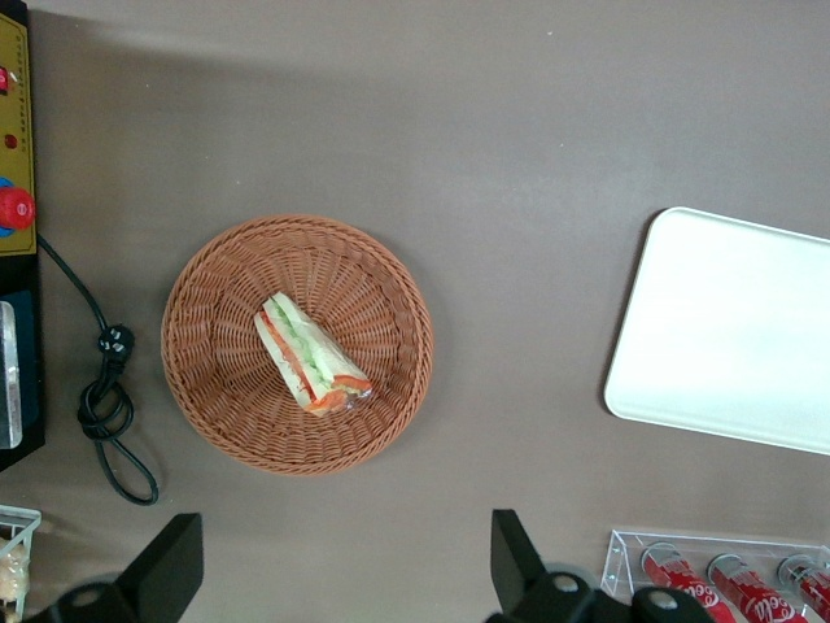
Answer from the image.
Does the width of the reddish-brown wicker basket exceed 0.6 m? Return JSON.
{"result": false}
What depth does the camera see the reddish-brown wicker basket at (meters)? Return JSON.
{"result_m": 0.551}
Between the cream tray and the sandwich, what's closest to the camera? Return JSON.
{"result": "sandwich"}
